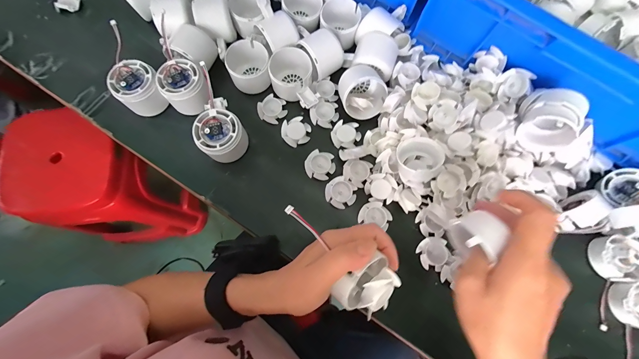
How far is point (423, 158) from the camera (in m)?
0.312
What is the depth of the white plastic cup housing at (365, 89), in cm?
37.2
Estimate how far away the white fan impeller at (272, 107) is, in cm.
39.3
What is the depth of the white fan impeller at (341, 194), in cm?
35.8
